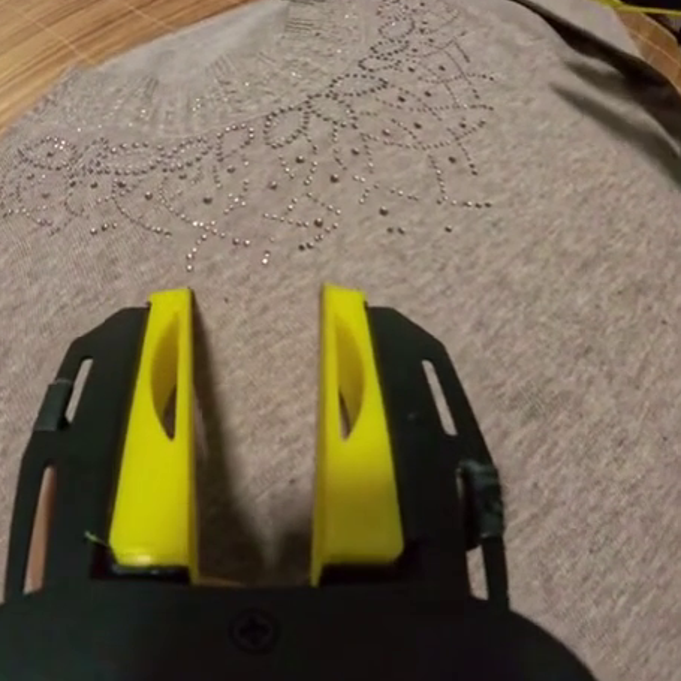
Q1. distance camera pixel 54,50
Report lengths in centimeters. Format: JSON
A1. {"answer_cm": 28.3}

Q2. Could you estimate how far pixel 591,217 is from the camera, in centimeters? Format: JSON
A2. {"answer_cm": 25.4}

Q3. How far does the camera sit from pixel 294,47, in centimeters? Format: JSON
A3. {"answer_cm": 28.7}

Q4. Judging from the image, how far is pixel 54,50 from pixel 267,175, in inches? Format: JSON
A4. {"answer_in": 11.7}

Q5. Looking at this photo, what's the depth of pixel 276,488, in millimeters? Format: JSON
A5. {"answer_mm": 182}

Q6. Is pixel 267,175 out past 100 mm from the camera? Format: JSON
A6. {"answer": true}

